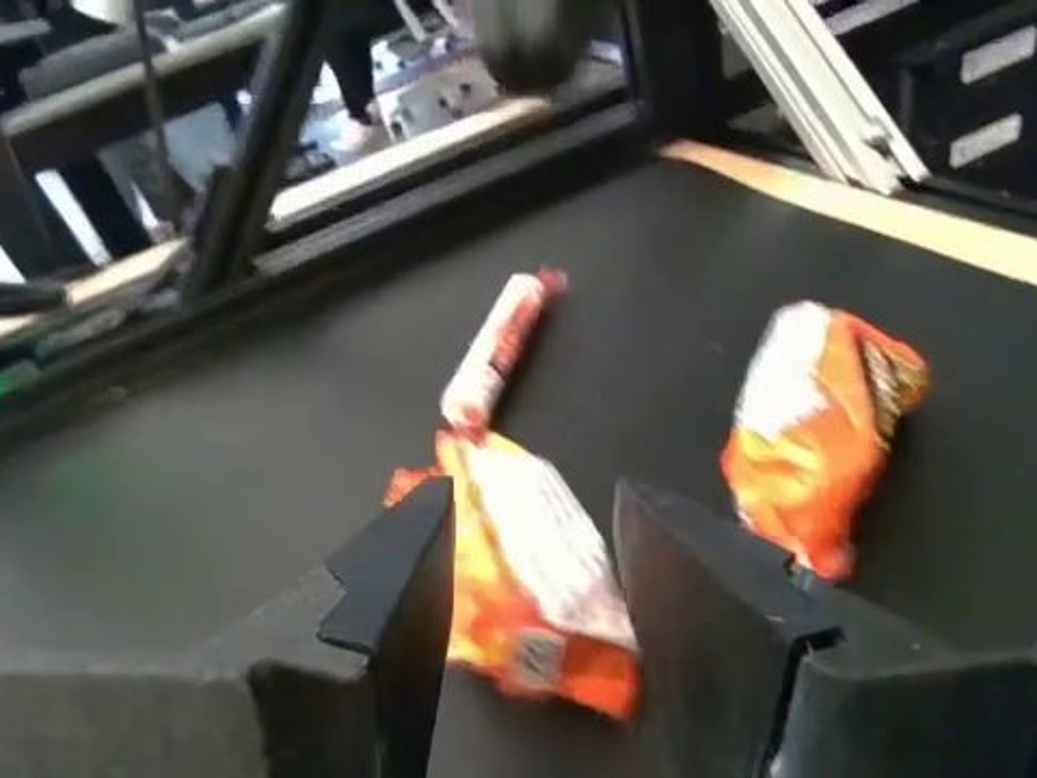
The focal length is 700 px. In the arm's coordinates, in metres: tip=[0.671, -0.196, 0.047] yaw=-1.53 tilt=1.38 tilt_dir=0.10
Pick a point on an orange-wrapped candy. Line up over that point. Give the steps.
Orange-wrapped candy: pixel (839, 379)
Spot straight below the gripper: (568, 593)
Gap right in the image ≈ 0.058 m
Gap up in the image ≈ 0.031 m
Image right, in the arm's axes = (cos(yaw), sin(yaw)) = (cos(-1.53), sin(-1.53)) = (0.041, -0.999)
Image up, in the arm's axes = (-sin(yaw), cos(yaw)) = (0.999, 0.041)
Move = gap right · image right + gap up · image up = 0.058 · (0.041, -0.999) + 0.031 · (0.999, 0.041) = (0.033, -0.057) m
Target = tip + move = (0.671, -0.196) + (0.033, -0.057) = (0.704, -0.253) m
Distance to move = √(0.033² + (-0.057)²) = 0.066 m
Lined up to begin with (within 0.02 m)? 0.066 ≥ 0.02, so no
